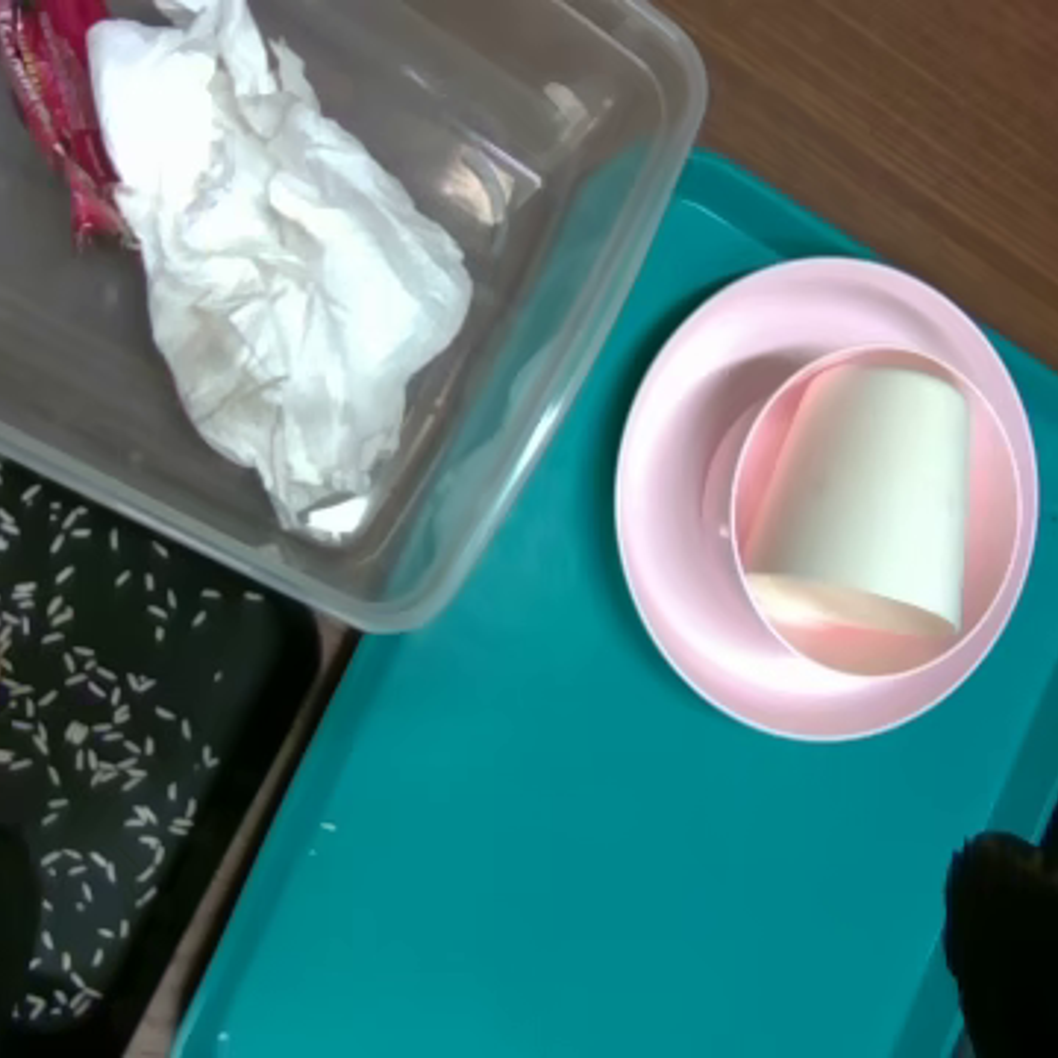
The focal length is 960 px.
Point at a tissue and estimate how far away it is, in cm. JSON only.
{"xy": [307, 277], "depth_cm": 30.0}
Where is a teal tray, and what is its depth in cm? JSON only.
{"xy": [574, 871], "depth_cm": 37.1}
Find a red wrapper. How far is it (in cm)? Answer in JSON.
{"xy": [60, 48], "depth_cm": 27.2}
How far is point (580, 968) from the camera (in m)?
0.37
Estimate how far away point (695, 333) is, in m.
0.36
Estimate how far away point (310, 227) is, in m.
0.30
